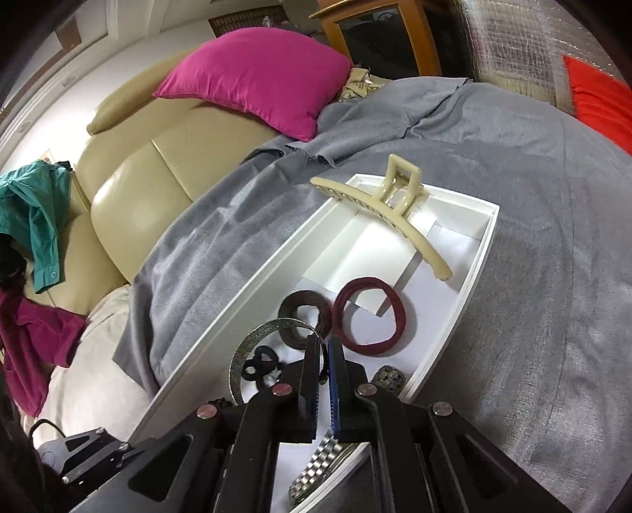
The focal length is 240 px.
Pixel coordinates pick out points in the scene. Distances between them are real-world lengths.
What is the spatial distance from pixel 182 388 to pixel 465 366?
20.5 centimetres

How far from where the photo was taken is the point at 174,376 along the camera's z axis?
0.502 feet

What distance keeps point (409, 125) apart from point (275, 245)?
1.163 feet

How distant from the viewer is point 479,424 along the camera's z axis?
95 mm

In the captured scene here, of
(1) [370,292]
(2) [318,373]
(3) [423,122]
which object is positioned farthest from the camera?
(3) [423,122]

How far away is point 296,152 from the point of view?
37.7cm

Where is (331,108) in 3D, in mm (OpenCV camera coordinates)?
(23, -344, 405)

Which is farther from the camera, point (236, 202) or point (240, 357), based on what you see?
point (236, 202)

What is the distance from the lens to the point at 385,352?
14.6 centimetres

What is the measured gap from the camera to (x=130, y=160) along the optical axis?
37.3 centimetres

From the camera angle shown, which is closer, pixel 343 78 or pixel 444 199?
pixel 444 199

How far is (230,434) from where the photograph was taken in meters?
0.065

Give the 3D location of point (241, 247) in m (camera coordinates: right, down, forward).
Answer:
(-0.097, -0.037, 0.289)

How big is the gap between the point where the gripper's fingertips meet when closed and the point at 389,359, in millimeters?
47

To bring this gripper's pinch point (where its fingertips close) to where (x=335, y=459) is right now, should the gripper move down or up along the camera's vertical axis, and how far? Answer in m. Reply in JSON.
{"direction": "down", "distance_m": 0.070}

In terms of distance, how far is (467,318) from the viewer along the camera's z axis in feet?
0.457

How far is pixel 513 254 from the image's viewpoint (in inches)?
5.99

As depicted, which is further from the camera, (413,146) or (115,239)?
(115,239)

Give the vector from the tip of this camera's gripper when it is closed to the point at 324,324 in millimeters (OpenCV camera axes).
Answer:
(2, -3, 41)

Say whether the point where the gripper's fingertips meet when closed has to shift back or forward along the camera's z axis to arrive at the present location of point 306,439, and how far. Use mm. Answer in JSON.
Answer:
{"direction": "back", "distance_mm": 61}

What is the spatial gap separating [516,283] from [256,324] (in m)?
0.209

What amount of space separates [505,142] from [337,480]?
1.663 ft

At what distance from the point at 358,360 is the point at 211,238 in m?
0.304

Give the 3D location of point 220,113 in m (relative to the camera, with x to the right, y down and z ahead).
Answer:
(-0.219, -0.361, 0.410)

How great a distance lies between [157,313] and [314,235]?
262mm

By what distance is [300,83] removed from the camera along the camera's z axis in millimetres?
374

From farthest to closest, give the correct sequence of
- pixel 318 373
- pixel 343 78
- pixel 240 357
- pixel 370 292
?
pixel 343 78
pixel 370 292
pixel 240 357
pixel 318 373
